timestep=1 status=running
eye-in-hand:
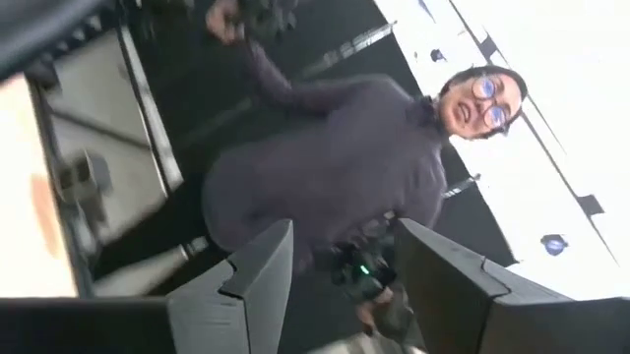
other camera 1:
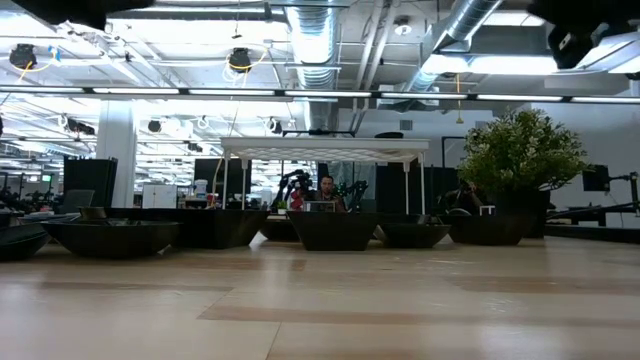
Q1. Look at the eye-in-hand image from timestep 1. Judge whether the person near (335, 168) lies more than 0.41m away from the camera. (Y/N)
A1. Y.

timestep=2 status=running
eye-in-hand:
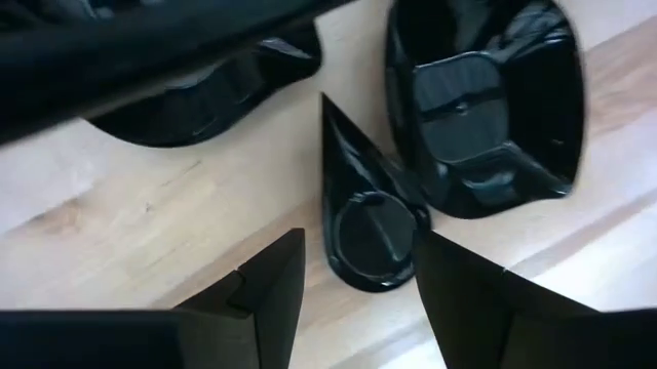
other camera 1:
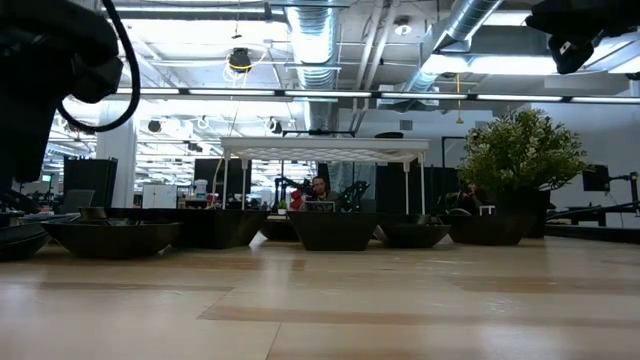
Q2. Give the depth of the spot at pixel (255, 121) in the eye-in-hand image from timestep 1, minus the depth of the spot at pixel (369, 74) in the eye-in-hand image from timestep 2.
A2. 1.67m.

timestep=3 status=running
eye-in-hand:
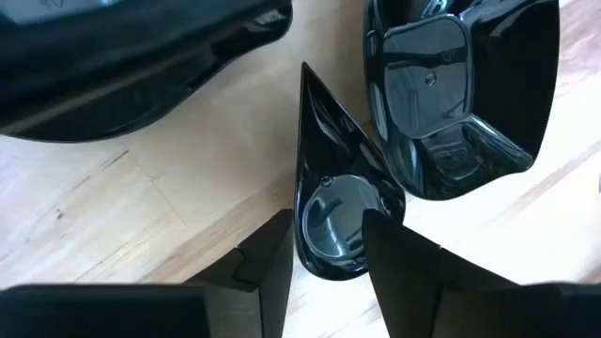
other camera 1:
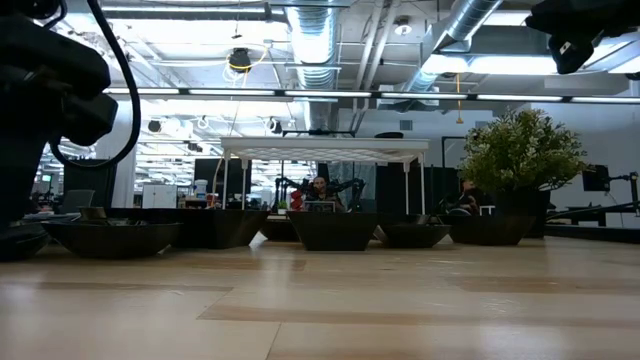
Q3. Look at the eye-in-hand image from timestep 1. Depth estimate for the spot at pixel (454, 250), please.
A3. 0.08m.

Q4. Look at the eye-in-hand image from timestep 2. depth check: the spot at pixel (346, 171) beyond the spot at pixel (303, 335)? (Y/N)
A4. N.

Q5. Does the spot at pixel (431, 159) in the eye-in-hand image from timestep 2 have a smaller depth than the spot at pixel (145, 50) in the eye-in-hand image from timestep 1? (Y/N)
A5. Y.

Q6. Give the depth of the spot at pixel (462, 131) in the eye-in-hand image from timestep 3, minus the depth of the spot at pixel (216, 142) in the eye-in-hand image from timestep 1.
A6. -1.73m.

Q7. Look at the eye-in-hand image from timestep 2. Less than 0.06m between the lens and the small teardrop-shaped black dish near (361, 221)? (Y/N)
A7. N.

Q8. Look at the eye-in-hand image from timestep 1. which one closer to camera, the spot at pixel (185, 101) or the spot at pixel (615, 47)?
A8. The spot at pixel (615, 47).

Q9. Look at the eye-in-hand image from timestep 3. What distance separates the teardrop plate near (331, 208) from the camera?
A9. 0.11m.

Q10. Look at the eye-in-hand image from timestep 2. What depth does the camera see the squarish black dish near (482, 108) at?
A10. 0.13m.

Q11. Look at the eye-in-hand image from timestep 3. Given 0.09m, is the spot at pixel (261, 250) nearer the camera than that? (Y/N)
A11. Y.

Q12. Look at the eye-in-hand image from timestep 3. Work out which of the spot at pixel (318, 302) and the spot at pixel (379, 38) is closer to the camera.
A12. The spot at pixel (379, 38).

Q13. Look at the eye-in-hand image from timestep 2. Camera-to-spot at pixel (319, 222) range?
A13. 0.15m.

